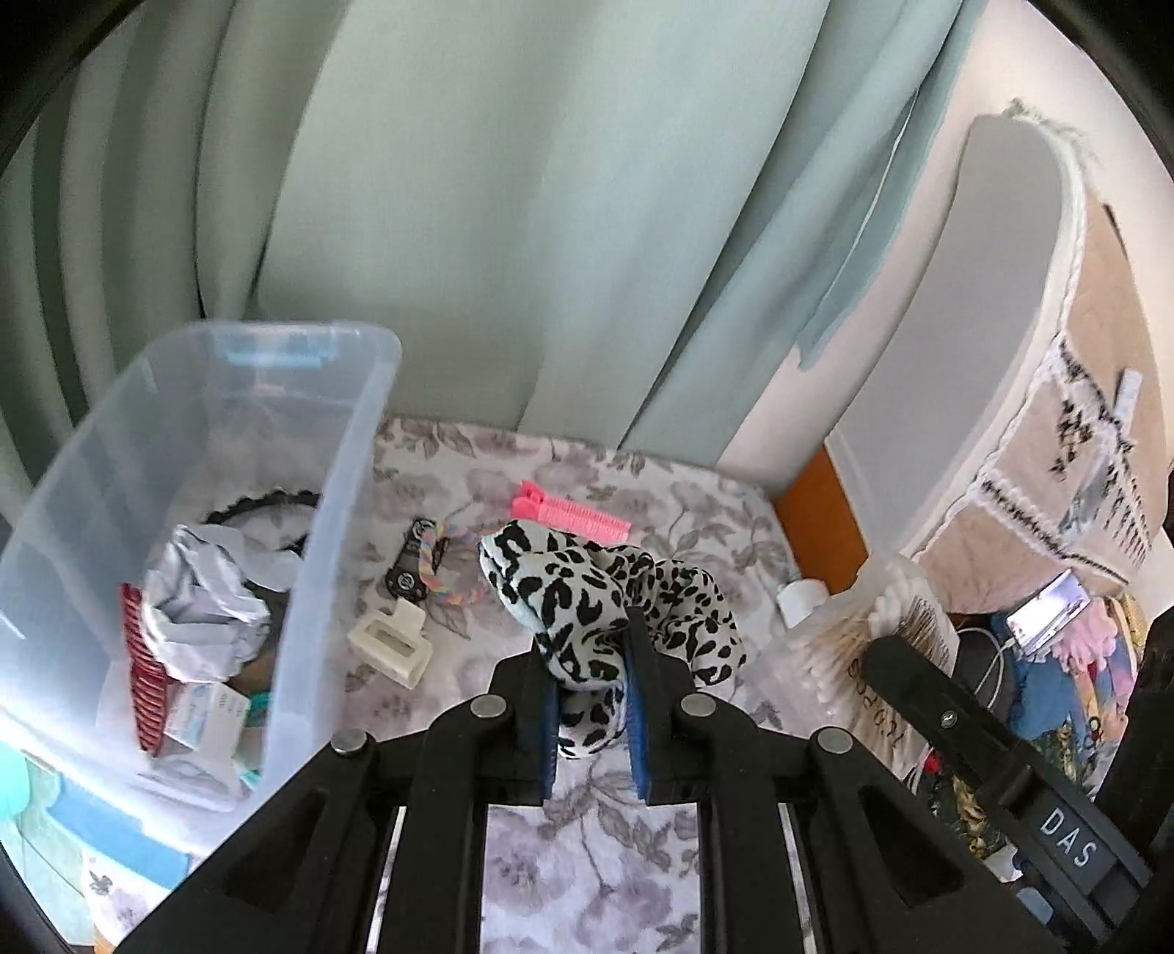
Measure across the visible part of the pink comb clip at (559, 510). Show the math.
True size ≈ 10.9 cm
Opposite edges: (513, 497), (629, 531)
Size in the image = √((629 - 513)² + (531 - 497)²) = 121 px
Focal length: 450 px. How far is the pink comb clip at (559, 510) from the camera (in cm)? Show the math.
Depth = focal length × true size / size in the image = 450 × 10.9 / 121 = 40.5 cm
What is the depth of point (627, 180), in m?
0.266
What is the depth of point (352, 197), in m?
0.239
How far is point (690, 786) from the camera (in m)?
0.063
